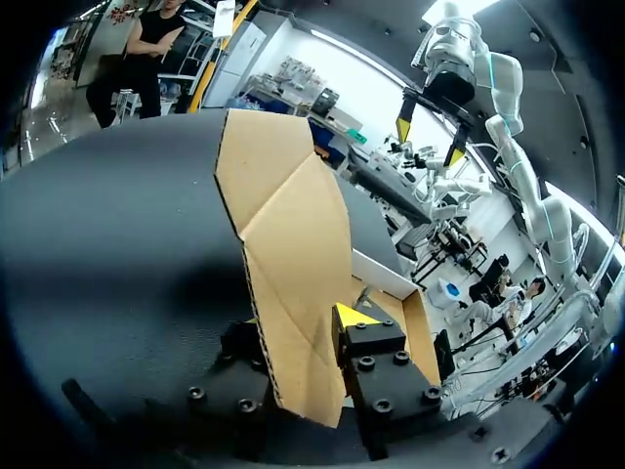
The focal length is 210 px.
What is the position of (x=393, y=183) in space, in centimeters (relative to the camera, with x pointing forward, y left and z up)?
(149.9, -61.4, 36.3)

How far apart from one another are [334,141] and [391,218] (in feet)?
9.226

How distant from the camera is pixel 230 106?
3.016 meters

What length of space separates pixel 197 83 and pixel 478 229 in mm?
7641

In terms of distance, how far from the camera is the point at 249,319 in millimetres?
166

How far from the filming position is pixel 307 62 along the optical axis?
3.608 meters

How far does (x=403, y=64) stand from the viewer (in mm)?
3130

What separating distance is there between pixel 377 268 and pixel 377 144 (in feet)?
15.529

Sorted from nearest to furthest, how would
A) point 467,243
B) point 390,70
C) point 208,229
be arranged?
point 208,229 → point 467,243 → point 390,70

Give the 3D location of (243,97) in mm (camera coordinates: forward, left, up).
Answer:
(3554, 1501, 2822)

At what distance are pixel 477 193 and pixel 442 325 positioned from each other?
1614mm

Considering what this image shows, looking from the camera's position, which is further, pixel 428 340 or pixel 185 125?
pixel 185 125

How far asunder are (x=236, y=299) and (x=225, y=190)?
13.4cm

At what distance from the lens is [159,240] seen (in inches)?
6.48

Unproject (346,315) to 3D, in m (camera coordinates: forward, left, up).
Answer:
(0.096, -0.016, -0.042)

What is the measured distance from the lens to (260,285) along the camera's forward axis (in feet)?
0.244

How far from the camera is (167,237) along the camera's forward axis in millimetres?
173

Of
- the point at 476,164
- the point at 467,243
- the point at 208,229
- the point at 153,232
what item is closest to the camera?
the point at 153,232

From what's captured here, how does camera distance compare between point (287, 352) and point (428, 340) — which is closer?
point (287, 352)

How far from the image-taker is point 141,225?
160 millimetres

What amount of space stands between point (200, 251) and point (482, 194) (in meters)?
1.646

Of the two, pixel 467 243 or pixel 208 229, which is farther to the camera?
pixel 467 243

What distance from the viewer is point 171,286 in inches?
5.60
